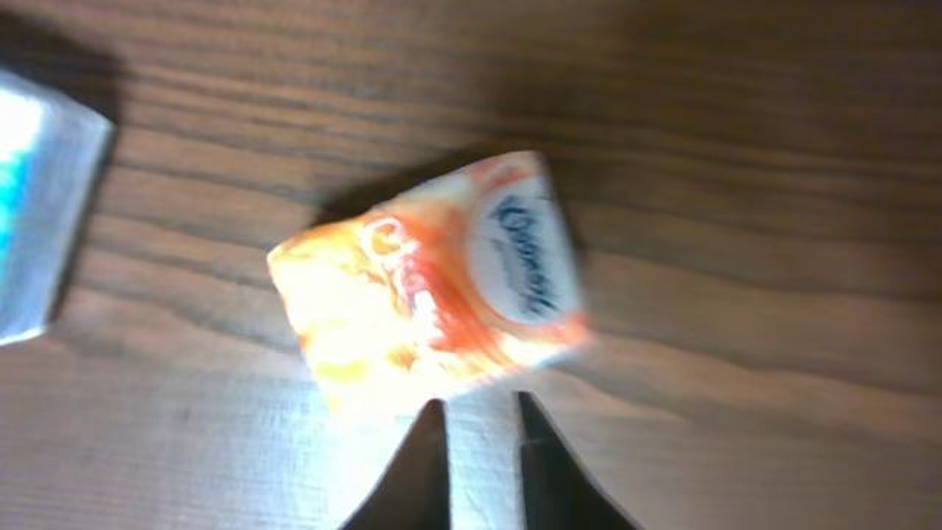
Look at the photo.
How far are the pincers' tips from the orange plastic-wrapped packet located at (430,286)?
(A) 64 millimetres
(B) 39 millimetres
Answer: (B) 39 millimetres
